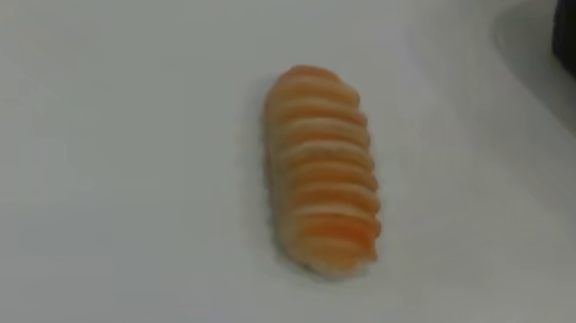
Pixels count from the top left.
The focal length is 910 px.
The true width of the orange-golden ridged bread roll is 6.2 cm.
The depth of the orange-golden ridged bread roll is 52.0 cm.
